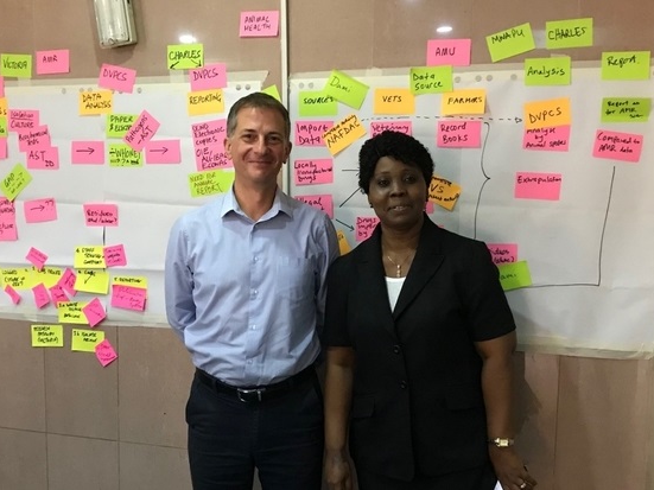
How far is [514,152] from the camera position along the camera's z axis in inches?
63.2

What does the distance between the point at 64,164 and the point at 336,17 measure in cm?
98

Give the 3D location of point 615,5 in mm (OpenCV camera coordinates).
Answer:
(730, -607, 1517)

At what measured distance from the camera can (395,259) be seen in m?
1.46

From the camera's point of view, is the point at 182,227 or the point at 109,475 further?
the point at 109,475

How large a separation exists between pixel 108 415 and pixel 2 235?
0.70 meters

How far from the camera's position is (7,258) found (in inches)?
79.1

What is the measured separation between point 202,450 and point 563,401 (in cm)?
98

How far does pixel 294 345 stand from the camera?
5.00 ft

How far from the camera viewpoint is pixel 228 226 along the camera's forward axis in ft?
5.05

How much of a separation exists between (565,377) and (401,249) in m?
0.61

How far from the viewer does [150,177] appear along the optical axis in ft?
6.10

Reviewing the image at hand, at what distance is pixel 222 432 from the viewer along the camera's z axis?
1.53 meters

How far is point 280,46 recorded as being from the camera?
1724 mm

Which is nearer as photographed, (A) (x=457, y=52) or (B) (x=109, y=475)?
(A) (x=457, y=52)

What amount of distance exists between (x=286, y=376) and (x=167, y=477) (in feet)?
2.42

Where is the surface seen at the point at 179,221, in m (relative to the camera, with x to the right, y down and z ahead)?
(-0.39, -0.06, 1.59)

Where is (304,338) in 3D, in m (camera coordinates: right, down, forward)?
(-0.06, 0.24, 1.55)

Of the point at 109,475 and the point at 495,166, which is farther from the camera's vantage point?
the point at 109,475

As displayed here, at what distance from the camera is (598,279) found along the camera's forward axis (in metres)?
1.58

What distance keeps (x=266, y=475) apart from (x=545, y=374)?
2.61ft
